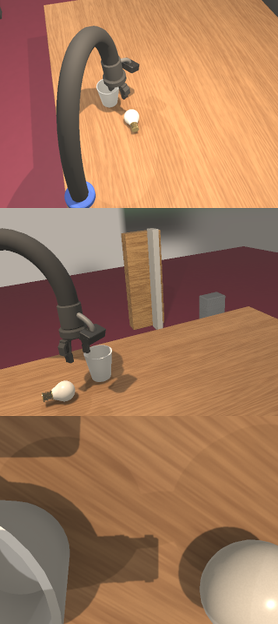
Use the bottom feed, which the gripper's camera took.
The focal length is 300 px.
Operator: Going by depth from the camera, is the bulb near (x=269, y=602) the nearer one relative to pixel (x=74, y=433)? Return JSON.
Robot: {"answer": true}
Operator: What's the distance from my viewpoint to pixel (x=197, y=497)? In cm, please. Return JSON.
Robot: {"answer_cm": 17.1}
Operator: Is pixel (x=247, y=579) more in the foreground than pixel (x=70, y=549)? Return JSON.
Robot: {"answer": true}
